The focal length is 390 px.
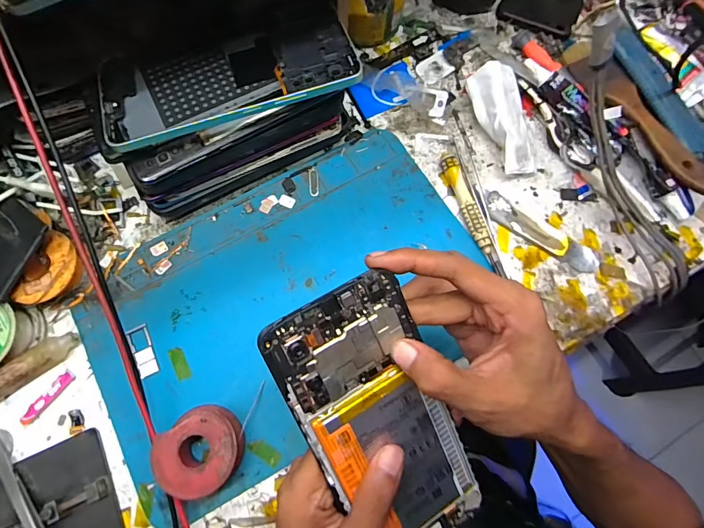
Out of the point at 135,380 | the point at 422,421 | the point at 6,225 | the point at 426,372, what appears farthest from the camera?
the point at 6,225

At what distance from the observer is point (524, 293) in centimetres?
19.2

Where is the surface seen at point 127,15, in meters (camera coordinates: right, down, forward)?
(-0.172, -0.190, 0.290)

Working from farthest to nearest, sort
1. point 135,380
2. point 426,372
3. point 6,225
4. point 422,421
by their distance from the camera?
point 6,225
point 135,380
point 422,421
point 426,372

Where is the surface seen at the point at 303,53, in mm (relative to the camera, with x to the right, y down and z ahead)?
(-33, -143, 262)

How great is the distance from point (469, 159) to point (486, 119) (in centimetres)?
3.5

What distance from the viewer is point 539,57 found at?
365 mm

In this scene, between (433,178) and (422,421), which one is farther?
(433,178)

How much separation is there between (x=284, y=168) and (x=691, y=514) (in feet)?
1.37

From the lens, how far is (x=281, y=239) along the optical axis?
1.022 ft

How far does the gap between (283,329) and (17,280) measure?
8.58 inches

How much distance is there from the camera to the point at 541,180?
1.114ft

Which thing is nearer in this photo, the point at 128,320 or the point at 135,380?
the point at 135,380

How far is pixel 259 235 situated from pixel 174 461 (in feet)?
0.55

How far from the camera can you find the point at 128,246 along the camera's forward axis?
0.31 metres

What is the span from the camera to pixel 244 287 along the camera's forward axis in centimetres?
30.0

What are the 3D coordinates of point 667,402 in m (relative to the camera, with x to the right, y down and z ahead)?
(0.865, 0.380, 1.097)

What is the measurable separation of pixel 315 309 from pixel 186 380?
0.15 metres

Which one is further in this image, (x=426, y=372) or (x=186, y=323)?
(x=186, y=323)

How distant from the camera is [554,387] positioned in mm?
200

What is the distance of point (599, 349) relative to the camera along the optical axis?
1158 millimetres

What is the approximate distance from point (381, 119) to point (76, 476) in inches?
14.17

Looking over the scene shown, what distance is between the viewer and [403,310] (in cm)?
19.9
